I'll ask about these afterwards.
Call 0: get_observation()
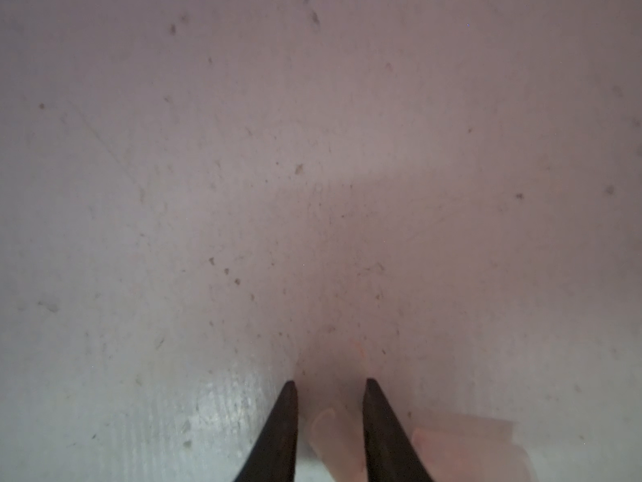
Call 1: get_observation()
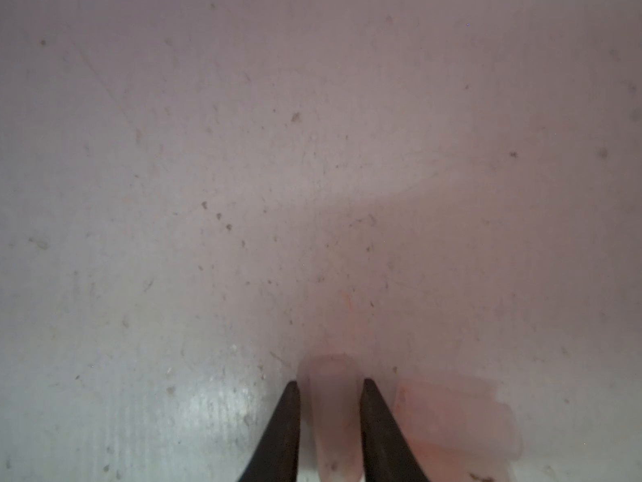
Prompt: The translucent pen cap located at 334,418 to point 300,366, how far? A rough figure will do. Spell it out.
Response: Two centimetres

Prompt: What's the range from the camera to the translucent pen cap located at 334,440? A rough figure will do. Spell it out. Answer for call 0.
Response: Ten centimetres

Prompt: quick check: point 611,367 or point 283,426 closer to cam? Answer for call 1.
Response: Point 283,426

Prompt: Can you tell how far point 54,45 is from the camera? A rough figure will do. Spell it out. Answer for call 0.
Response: Ten centimetres

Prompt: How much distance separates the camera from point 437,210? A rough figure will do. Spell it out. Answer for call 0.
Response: Nine centimetres

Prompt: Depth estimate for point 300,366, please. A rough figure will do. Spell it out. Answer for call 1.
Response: Ten centimetres

